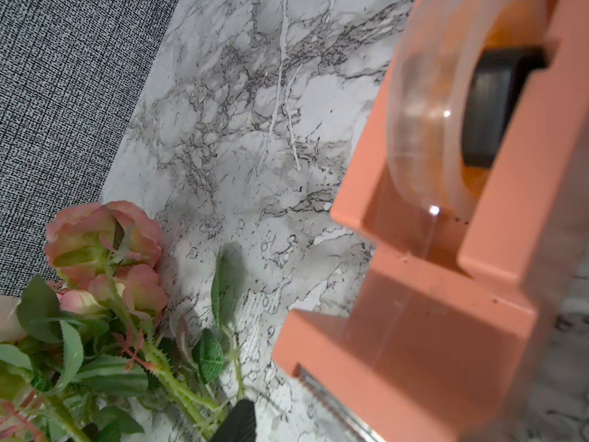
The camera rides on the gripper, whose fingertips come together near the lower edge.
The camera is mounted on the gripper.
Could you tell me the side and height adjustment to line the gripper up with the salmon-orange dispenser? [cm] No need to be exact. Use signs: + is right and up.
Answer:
(+3, +9)
